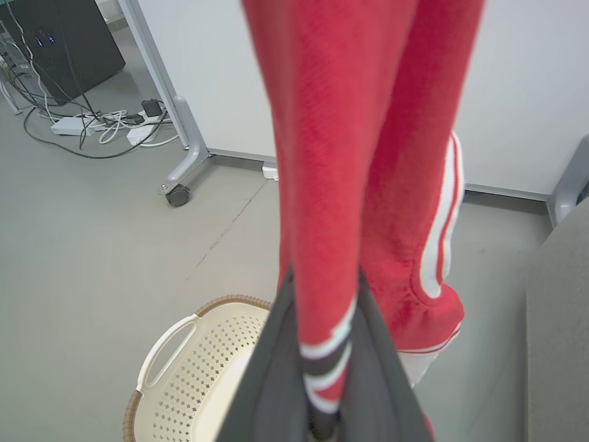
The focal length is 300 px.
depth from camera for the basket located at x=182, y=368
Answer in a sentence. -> In camera coordinates, the basket located at x=182, y=368 has a depth of 45.9 centimeters.
